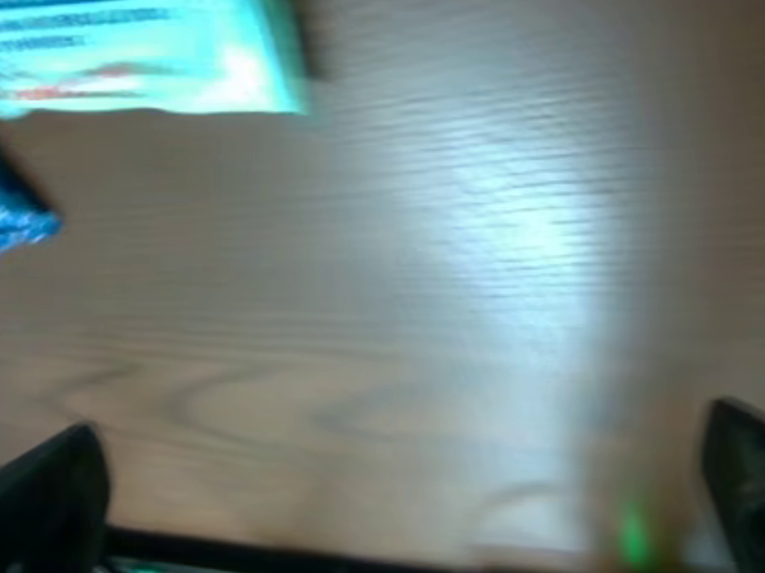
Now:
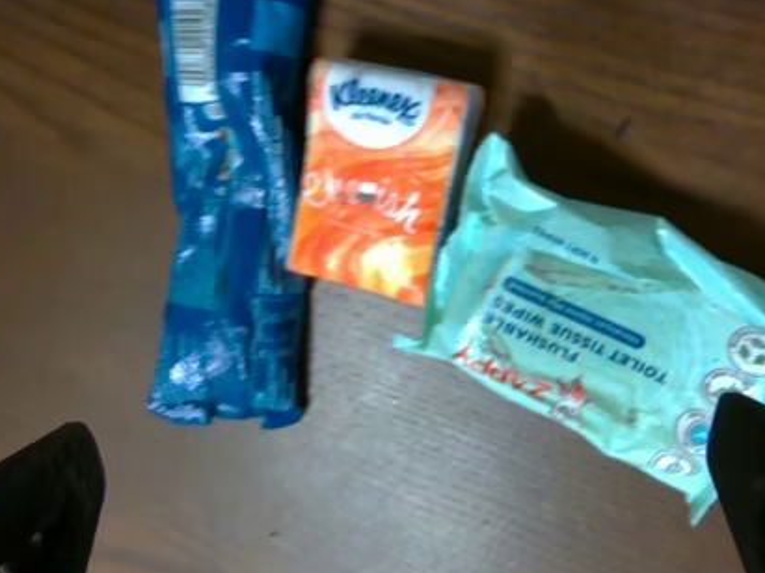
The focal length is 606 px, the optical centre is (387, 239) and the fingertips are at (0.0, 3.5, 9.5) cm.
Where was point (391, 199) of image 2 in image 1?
out of view
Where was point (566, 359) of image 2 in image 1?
[77, 45]
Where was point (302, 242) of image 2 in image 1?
out of view
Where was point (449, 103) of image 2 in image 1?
out of view
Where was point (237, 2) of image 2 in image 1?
out of view
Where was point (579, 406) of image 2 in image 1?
[130, 83]
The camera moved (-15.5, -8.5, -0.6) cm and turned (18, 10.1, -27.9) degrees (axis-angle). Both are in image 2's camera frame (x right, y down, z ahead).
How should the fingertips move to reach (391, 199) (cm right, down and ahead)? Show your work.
In image 1: out of view, so can't triangulate
Depth by eye ≈ 19.0 cm
Right of the camera = (x - centre x) · depth / focal length = (391 - 387) · 19.0 / 606 = 0.1 cm
Down from the camera = (y - centre y) · depth / focal length = (199 - 239) · 19.0 / 606 = -1.3 cm
From the fingertips = (right, down, depth) - fingertips = (0.1, -1.3, 19.0) - (0.0, 3.5, 9.5) = (0.1, -4.8, 9.5) cm
Between the fingers? no
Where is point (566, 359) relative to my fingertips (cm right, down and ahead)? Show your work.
In image 1: (77, 45)
Lens distortion: small
Corrected for the turn = (77, 45) rotated by (-18, -10.1, 27.9) degrees = (55, 80)
Parallax in x = 55 - 566 = -511 px
Pixels from centre = 55 - 387 = -332 px
Depth = (focal length · move right - pixels from centre · move ahead) / parallax = (606 · (-15.5) - (-332) · (-0.6)) / (-511) = (-9393 - 199.2) / (-511) = -9592.2 / (-511) = 18.8 cm
Right of the camera = (x - centre x) · depth / focal length = (566 - 387) · 18.8 / 606 = 5.6 cm
Down from the camera = (y - centre y) · depth / focal length = (359 - 239) · 18.8 / 606 = 3.7 cm
From the fingertips = (right, down, depth) - fingertips = (5.6, 3.7, 18.8) - (0.0, 3.5, 9.5) = (5.6, 0.2, 9.3) cm
Between the fingers? no
